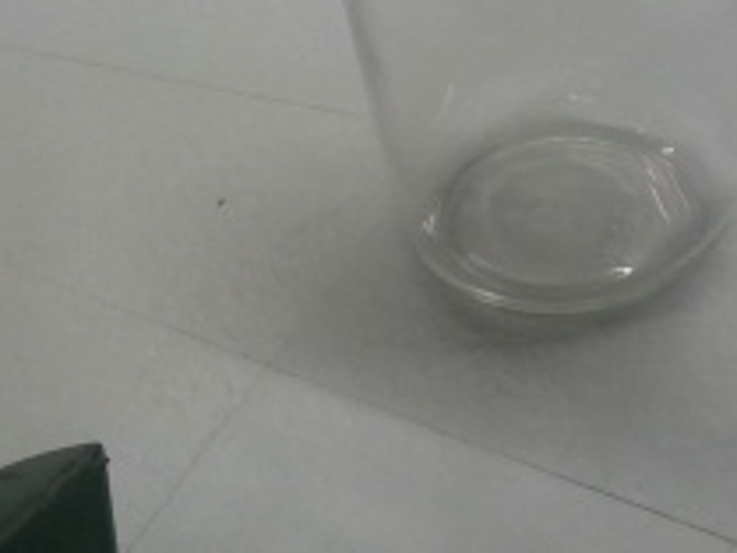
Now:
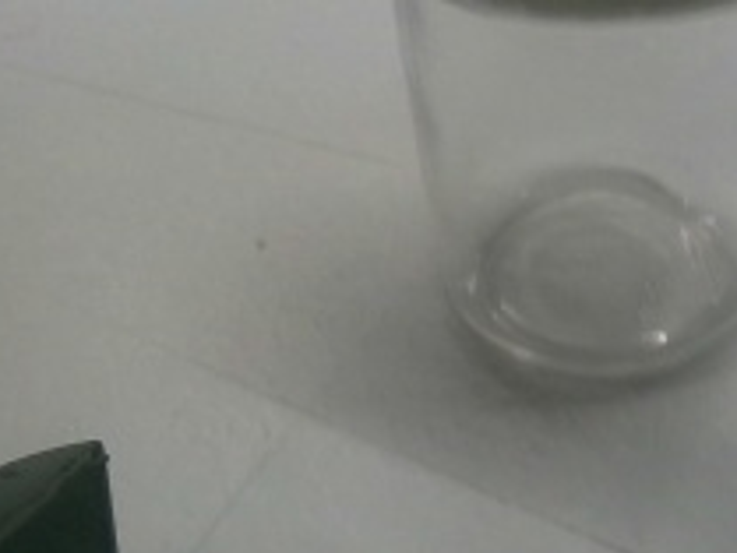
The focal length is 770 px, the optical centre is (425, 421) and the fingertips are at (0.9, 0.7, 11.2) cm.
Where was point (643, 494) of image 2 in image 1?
[610, 430]
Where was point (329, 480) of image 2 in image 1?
[295, 433]
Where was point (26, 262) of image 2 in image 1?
out of view
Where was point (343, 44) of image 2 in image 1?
out of view
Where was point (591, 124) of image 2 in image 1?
[543, 57]
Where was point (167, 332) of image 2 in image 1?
[129, 295]
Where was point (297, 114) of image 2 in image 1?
[253, 70]
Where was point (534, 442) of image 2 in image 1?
[499, 383]
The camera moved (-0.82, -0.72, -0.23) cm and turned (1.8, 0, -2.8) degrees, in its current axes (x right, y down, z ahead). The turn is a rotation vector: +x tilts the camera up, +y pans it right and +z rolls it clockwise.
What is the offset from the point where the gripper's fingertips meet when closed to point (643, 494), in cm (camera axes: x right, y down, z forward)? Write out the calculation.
In image 1: (610, 430)
Lens distortion: small
Corrected for the turn = (610, 430) rotated by (-1.8, 0, 2.8) degrees = (609, 463)
Disparity in x = 609 - 643 = -34 px
Pixels from centre = 609 - 425 = 184 px
Depth = (focal length × move right - pixels from centre × move ahead) / disparity = (770 × (-0.82) - 184 × (-0.23)) / (-34) = (-631.4 - (-42.32)) / (-34) = -589.08 / (-34) = 17.3 cm
Right of the camera = (x - centre x) × depth / focal length = (643 - 425) × 17.3 / 770 = 4.9 cm
Down from the camera = (y - centre y) × depth / focal length = (494 - 421) × 17.3 / 770 = 1.6 cm
From the fingertips = (right, down, depth) - fingertips = (4.9, 1.6, 17.3) - (0.9, 0.7, 11.2) = (4.0, 0.9, 6.1) cm
Would the fingertips close on that exact spot? no
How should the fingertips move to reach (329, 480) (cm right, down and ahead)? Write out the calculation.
In image 1: (295, 433)
Lens distortion: small
Corrected for the turn = (295, 433) rotated by (-1.8, 0, 2.8) degrees = (294, 451)
Disparity in x = 294 - 329 = -35 px
Pixels from centre = 294 - 425 = -131 px
Depth = (focal length × move right - pixels from centre × move ahead) / disparity = (770 × (-0.82) - (-131) × (-0.23)) / (-35) = (-631.4 - 30.13) / (-35) = -661.53 / (-35) = 18.9 cm
Right of the camera = (x - centre x) × depth / focal length = (329 - 425) × 18.9 / 770 = -2.4 cm
Down from the camera = (y - centre y) × depth / focal length = (480 - 421) × 18.9 / 770 = 1.4 cm
From the fingertips = (right, down, depth) - fingertips = (-2.4, 1.4, 18.9) - (0.9, 0.7, 11.2) = (-3.3, 0.7, 7.7) cm
Would the fingertips close on that exact spot? no
